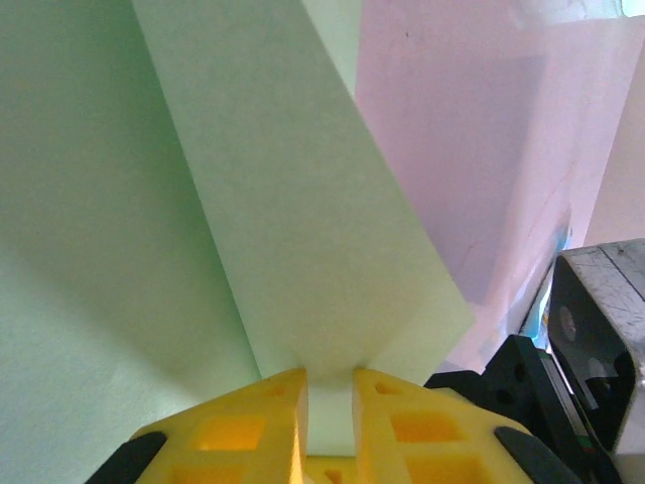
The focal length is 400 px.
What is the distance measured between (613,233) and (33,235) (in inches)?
26.17

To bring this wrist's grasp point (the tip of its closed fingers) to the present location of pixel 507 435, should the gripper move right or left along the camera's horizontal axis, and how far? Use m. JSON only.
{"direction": "right", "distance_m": 0.027}

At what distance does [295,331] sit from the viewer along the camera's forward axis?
9.8cm

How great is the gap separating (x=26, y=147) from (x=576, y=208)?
49.8 centimetres

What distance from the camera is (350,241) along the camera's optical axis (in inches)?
3.44

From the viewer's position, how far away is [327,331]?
9.7cm

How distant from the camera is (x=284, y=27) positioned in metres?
0.070

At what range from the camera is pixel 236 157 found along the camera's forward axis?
7.9cm

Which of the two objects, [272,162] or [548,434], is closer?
[272,162]

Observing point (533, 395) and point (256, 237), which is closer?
point (256, 237)

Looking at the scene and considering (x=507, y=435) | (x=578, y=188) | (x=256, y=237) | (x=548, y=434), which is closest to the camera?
(x=507, y=435)

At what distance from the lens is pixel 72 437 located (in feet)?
0.259

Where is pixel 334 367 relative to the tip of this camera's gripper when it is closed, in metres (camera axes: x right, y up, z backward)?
(0.001, 0.002, -0.009)

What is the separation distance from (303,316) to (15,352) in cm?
5.6

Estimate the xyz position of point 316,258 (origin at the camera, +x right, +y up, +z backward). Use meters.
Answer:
(-0.001, -0.004, -0.089)

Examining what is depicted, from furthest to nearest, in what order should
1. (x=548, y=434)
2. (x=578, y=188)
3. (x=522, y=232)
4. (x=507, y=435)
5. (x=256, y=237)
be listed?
1. (x=578, y=188)
2. (x=522, y=232)
3. (x=548, y=434)
4. (x=256, y=237)
5. (x=507, y=435)

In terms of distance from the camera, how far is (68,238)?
0.069 metres

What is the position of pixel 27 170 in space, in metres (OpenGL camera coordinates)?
(-0.047, 0.011, -0.063)

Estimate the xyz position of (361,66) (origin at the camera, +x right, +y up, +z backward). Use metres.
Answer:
(0.011, 0.051, -0.114)

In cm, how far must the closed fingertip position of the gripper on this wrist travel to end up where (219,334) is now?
3.1

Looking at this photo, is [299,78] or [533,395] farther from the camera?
[533,395]

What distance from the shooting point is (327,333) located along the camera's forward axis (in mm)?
98

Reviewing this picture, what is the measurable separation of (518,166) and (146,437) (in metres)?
0.248

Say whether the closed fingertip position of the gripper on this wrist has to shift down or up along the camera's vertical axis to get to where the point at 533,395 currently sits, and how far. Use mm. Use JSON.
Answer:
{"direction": "down", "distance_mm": 19}

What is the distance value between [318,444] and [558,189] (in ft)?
1.062

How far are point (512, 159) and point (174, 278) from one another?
0.213 meters

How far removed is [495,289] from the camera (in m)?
0.275
